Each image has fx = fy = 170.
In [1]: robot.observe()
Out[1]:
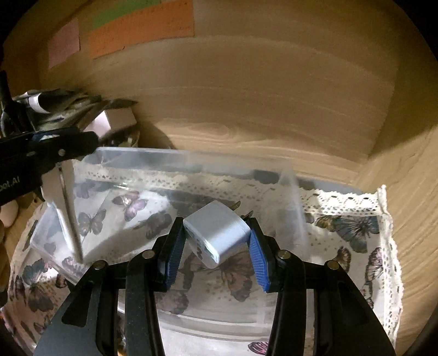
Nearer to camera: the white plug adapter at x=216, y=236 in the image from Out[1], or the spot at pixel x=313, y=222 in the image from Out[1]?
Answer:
Going with the white plug adapter at x=216, y=236 in the image from Out[1].
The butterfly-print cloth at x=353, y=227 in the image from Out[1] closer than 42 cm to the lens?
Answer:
Yes
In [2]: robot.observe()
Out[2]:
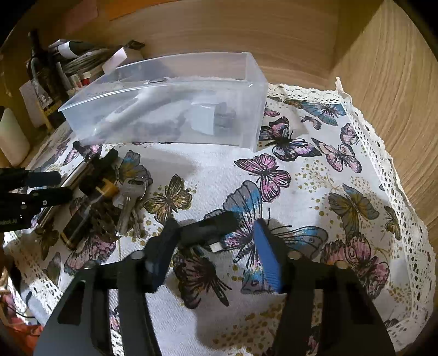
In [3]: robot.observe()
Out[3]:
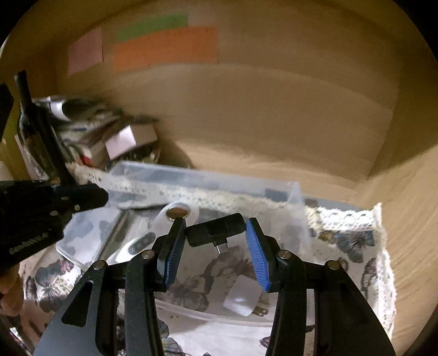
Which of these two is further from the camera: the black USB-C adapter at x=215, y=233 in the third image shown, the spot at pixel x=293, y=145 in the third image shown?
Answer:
It's the spot at pixel x=293, y=145 in the third image shown.
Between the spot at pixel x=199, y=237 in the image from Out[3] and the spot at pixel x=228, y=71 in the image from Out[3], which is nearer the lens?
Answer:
Pretty sure it's the spot at pixel x=199, y=237 in the image from Out[3].
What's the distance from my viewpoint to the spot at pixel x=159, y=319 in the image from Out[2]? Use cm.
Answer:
About 7.9 cm.
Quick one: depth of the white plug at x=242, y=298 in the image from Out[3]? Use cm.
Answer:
12.7 cm, roughly.
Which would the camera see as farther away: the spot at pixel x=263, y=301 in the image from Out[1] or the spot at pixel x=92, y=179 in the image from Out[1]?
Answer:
The spot at pixel x=92, y=179 in the image from Out[1], it's more distant.
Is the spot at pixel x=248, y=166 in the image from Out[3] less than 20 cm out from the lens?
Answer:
No
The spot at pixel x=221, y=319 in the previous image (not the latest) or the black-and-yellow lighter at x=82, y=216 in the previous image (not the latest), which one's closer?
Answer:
The nearer one is the spot at pixel x=221, y=319 in the previous image (not the latest).
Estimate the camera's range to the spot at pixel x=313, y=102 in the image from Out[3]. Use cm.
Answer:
Roughly 20.1 cm from the viewpoint.
